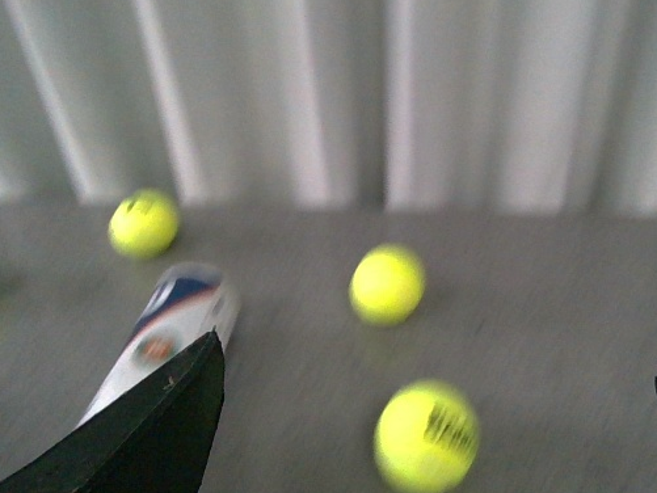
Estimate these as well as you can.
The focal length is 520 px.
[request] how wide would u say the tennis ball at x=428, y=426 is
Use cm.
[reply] The tennis ball at x=428, y=426: about 6.7 cm.
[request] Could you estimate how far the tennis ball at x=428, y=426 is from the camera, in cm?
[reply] The camera is 32.9 cm from the tennis ball at x=428, y=426.
